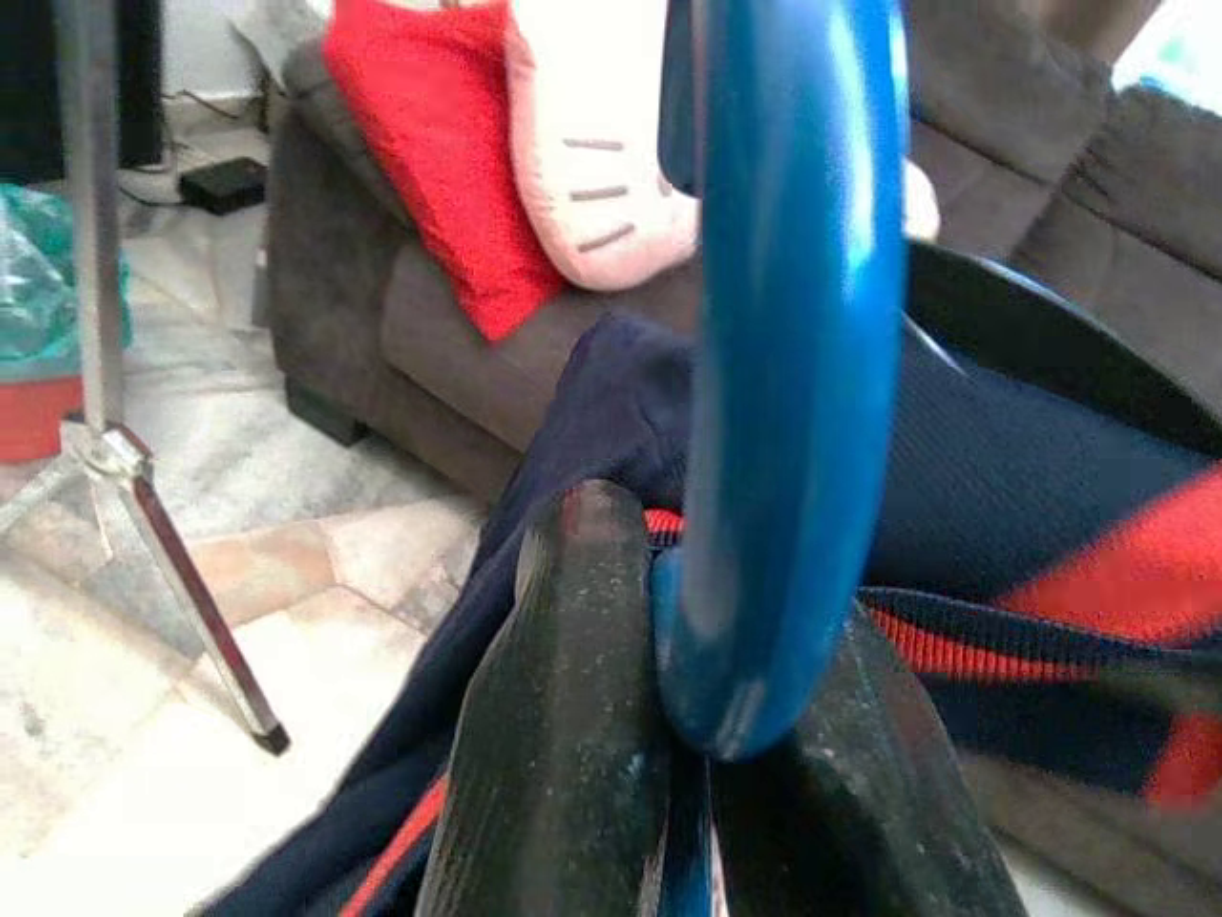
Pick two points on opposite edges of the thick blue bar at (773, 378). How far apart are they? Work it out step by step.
True size ≈ 1.2 cm
Edges: (698, 373), (896, 387)
Size in the image = √((896 - 698)² + (387 - 373)²) = 198 px
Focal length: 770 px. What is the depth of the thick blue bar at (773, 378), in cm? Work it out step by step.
Distance = focal length · true size / size in the image = 770 · 1.2 / 198 = 4.7 cm
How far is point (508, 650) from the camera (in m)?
0.065
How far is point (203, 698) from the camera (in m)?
0.787
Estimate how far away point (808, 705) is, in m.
0.059
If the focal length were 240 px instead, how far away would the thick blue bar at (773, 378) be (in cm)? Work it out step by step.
Distance = focal length · true size / size in the image = 240 · 1.2 / 198 = 1.5 cm
